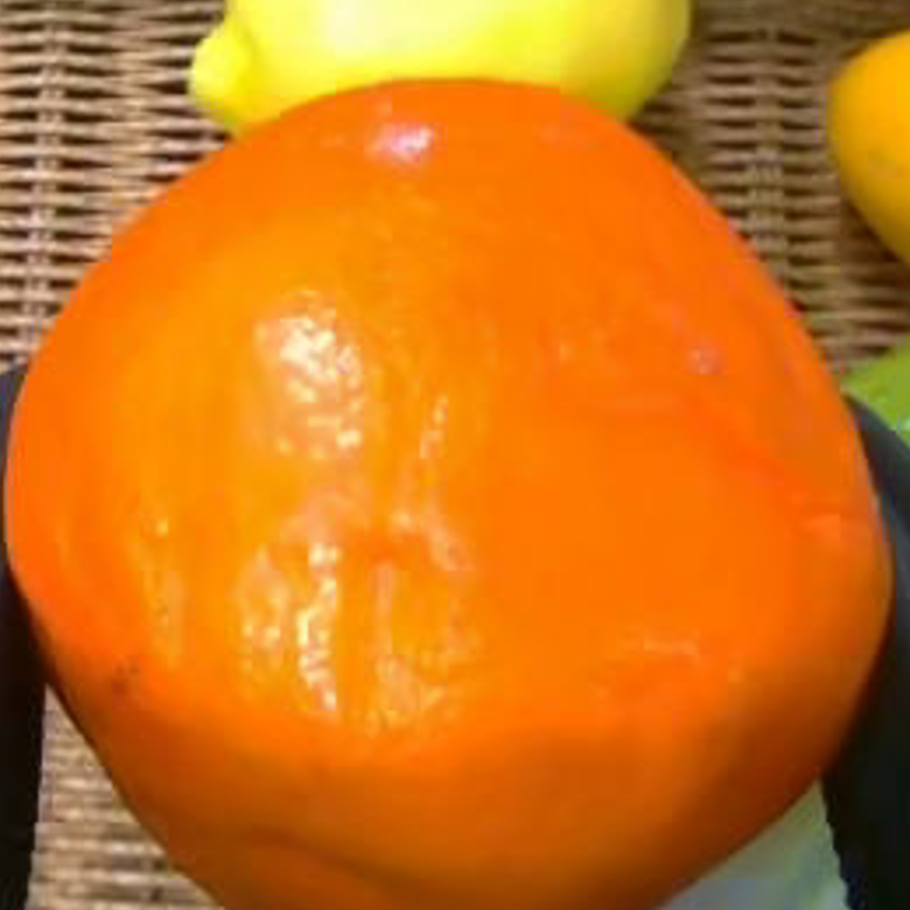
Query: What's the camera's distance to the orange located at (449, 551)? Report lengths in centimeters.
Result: It's roughly 7.3 cm from the lens.
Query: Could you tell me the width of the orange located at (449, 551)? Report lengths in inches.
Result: About 2.5 in across.
